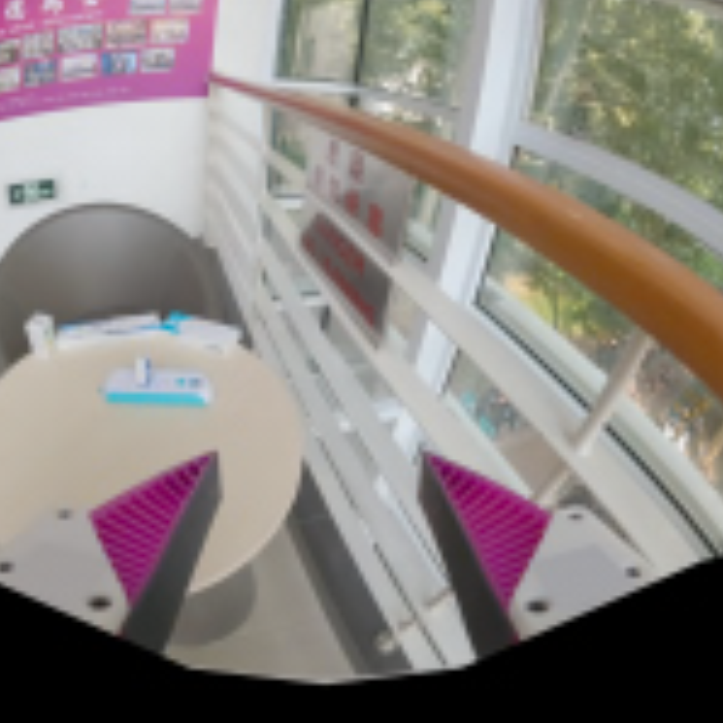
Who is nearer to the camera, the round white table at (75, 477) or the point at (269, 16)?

The round white table at (75, 477), by the look of it.

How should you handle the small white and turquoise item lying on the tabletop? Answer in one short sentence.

Grip it gently by its sides and lift it straight up, keeping the small piece on top from falling off.

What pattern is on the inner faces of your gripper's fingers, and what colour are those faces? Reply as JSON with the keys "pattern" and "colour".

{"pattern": "parallel ridges", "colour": "magenta"}

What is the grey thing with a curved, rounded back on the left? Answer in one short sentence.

It is a chair.

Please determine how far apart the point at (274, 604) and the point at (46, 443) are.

Roughly 0.88 m.

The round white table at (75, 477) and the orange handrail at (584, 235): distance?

Looks like 0.69 m.

